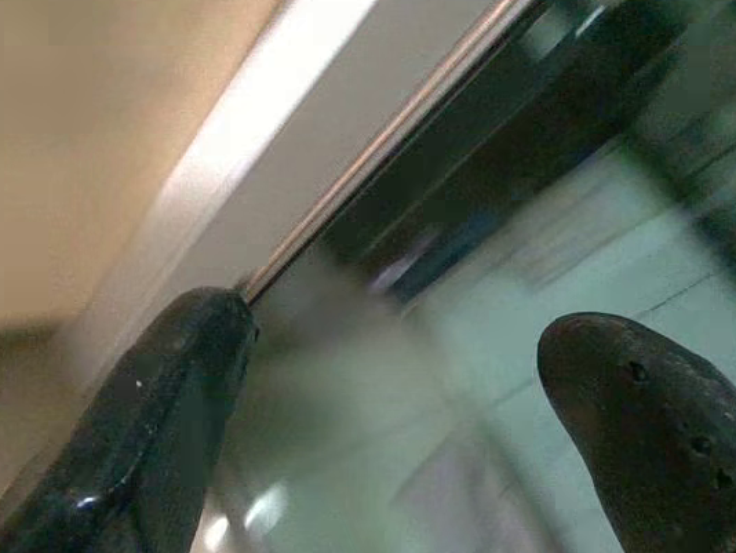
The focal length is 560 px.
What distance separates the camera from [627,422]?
7.8cm

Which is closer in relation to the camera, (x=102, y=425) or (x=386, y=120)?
(x=102, y=425)

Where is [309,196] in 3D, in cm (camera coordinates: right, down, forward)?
(-8.3, -11.3, 78.8)

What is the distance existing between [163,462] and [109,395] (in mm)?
10

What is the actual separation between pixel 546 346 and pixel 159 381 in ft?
0.221

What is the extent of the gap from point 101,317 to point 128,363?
2.905ft

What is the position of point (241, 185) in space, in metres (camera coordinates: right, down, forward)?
(-0.160, -0.115, 0.701)

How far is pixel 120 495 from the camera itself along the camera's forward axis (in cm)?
5.6

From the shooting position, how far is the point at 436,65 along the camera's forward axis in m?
0.696

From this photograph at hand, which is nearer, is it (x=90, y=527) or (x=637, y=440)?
(x=90, y=527)

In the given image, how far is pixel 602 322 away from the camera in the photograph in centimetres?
8.8

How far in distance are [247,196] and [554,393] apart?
0.663m

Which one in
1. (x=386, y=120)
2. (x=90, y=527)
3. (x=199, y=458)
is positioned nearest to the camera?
(x=90, y=527)

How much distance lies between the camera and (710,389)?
6.9 centimetres

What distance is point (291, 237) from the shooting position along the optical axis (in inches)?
33.14

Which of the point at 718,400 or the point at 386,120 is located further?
the point at 386,120

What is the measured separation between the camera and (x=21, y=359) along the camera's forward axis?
31.99 inches

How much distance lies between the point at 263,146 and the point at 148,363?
629 mm

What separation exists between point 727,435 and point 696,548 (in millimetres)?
14

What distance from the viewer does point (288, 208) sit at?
30.98 inches

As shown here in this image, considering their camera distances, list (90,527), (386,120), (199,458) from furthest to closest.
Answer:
(386,120), (199,458), (90,527)

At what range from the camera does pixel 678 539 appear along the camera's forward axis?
0.068 meters

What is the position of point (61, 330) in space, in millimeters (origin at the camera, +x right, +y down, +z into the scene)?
(-486, 85, 869)
